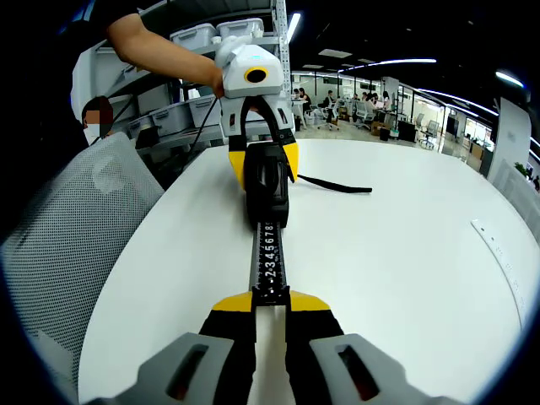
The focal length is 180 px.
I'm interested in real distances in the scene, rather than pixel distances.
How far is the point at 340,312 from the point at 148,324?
0.17m

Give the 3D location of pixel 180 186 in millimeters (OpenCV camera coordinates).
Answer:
(-184, -44, 319)

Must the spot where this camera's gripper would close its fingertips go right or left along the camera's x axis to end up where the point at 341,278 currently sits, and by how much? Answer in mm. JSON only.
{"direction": "right", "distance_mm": 58}

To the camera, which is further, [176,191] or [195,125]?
[195,125]

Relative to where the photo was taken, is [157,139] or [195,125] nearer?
[157,139]

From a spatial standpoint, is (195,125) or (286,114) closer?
(286,114)

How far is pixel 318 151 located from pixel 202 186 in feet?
0.95

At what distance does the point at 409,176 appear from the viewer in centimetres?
31.0

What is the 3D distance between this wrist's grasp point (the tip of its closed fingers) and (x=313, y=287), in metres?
0.04

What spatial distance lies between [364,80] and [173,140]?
637.3 centimetres

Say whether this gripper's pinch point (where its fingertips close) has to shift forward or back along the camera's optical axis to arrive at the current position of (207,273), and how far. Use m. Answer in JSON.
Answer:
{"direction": "forward", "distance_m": 0.033}

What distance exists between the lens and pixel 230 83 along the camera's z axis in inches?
6.63

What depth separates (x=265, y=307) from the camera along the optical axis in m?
0.13

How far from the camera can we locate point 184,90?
6.781 feet

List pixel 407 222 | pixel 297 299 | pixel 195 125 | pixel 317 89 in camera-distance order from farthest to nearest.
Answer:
pixel 317 89
pixel 195 125
pixel 407 222
pixel 297 299

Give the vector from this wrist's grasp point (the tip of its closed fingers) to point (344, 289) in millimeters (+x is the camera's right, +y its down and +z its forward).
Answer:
(58, 9, 11)

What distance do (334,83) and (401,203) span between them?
21.179 ft

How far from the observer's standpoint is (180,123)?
1119 millimetres

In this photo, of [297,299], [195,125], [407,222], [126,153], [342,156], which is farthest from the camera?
[195,125]

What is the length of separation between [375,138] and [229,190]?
437.0 cm

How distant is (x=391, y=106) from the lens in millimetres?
3733

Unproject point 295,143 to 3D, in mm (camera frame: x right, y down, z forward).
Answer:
(29, -84, 221)

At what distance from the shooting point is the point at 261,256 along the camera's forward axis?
0.15m

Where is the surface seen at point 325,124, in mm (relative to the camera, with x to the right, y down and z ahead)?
(1305, -2123, 4031)

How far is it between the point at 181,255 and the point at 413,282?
249 mm

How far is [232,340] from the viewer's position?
0.181 ft

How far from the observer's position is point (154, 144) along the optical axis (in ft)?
3.17
